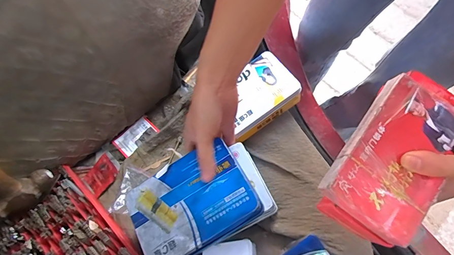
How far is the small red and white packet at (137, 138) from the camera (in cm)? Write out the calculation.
Endpoints: (118, 150), (152, 122)
True span ≈ 7.5 cm
Span in the image = √((152 - 118)² + (150 - 122)²) = 44 px
Focal length ≈ 310 px
Depth = focal length · true span / span in the image = 310 · 7.5 / 44 = 52.8 cm
